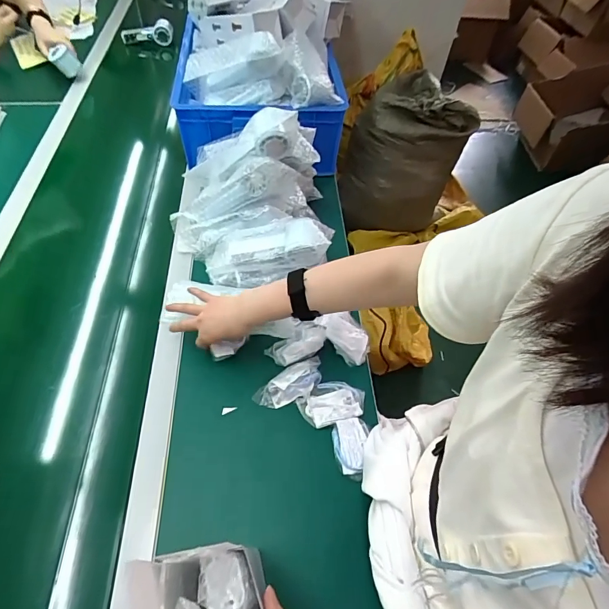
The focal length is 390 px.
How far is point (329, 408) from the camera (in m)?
0.573
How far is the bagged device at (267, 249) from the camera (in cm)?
65.4
